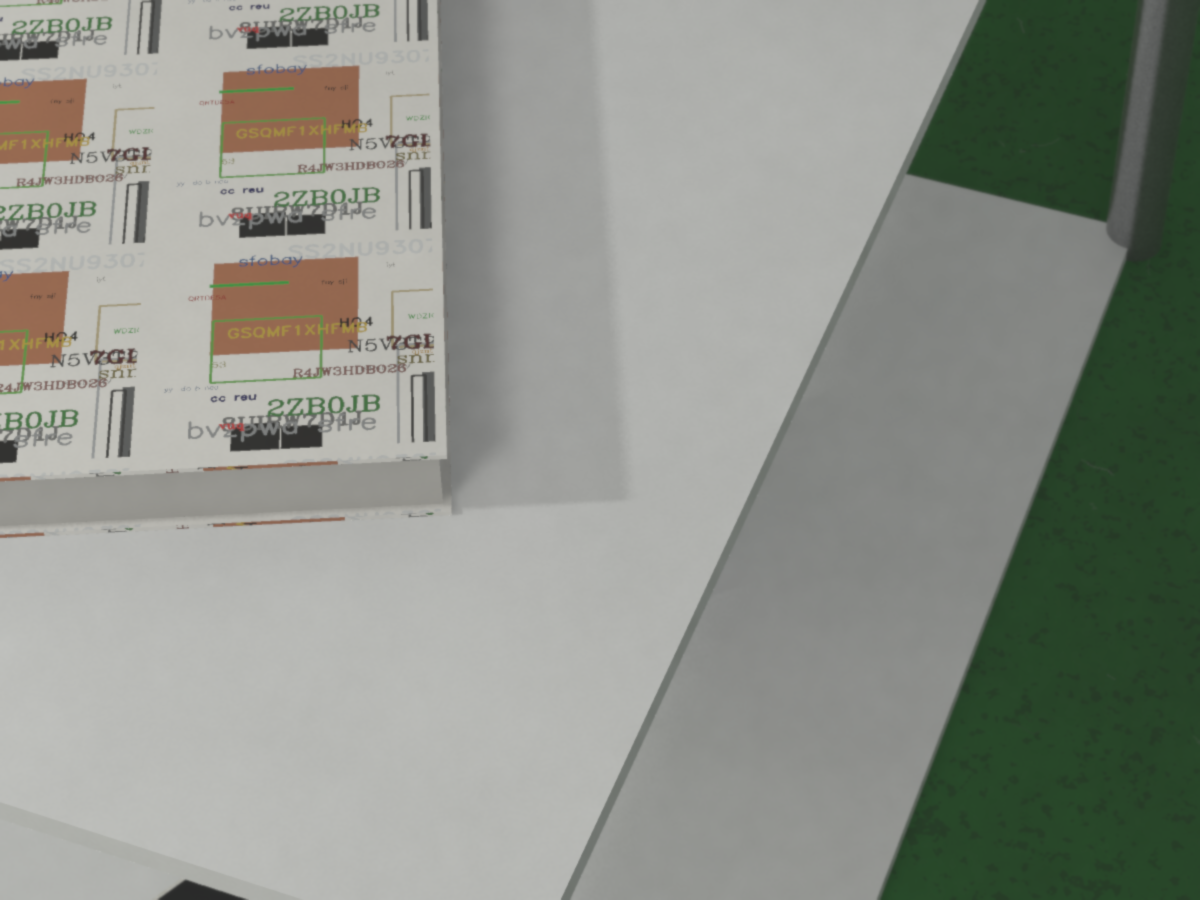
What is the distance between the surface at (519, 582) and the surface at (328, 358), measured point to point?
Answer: Looks like 5.6 centimeters.
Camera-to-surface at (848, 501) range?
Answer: The depth is 96.5 centimeters.
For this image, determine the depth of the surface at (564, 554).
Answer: Approximately 55.5 centimeters.
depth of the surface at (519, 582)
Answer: 55.1 centimeters.
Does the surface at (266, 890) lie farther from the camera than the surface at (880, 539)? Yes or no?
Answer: No
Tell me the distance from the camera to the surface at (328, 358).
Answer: It's about 56.6 centimeters away.
